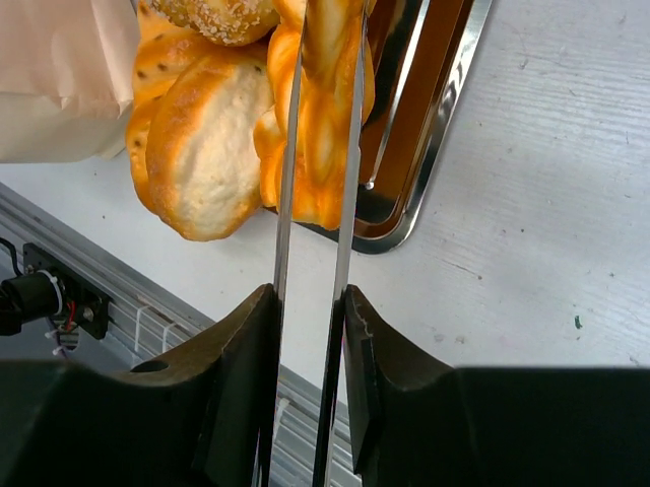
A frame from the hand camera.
The round roll @ (208, 152) lies at roughly 25.9cm from the camera.
Checking pixel (304, 148) against the silver tray @ (401, 224), the one with less depth is pixel (304, 148).
The segment joining the silver tray @ (401, 224) and the round roll @ (208, 152) has a length of 14.0cm.
By my estimate, pixel (544, 248) is 24.5cm from the camera.
Measured from the camera, pixel (468, 120) is 25.3cm away.
Comparing pixel (286, 383) and pixel (578, 336), the smaller distance from the camera belongs to pixel (578, 336).
Taking depth into account, pixel (591, 160) and pixel (286, 383) are 30.4cm apart.
Pixel (591, 160) lies at roughly 22.4cm from the camera.
